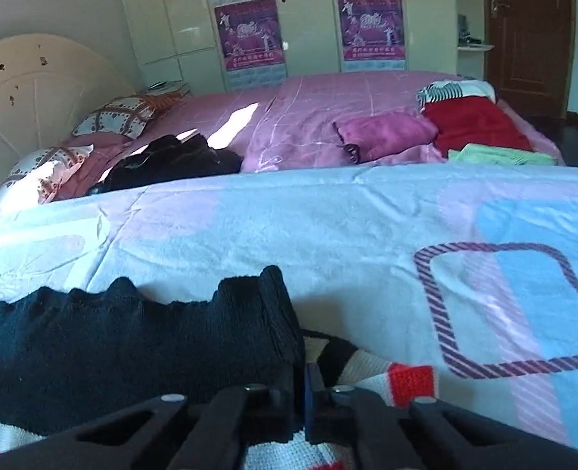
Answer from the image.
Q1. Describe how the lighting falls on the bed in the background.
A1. Bright patches of sunlight fall on its left side, while the rest is in softer shade.

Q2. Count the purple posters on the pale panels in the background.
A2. Two

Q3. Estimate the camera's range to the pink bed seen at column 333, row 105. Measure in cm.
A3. ~128.5 cm

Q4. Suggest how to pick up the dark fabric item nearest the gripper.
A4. Pinch a raised fold and lift gently

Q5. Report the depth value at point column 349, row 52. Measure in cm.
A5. ~219.6 cm

